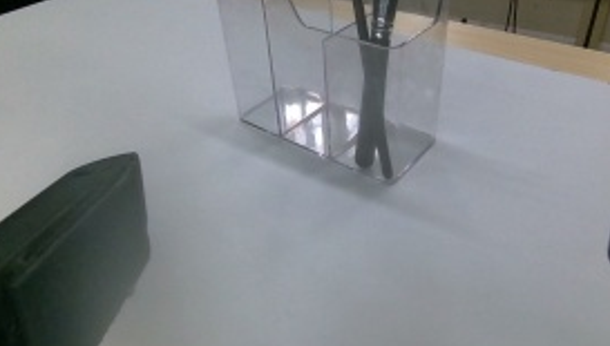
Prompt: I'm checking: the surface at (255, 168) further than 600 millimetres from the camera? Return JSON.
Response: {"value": false}

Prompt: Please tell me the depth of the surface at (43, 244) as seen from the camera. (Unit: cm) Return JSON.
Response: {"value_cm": 6.6}

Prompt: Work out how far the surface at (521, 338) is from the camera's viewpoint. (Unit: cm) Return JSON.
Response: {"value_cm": 19.7}

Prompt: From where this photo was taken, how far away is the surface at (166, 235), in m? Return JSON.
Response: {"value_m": 0.260}

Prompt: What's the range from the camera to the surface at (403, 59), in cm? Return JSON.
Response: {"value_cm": 22.9}

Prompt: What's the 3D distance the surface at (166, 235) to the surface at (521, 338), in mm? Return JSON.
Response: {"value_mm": 176}

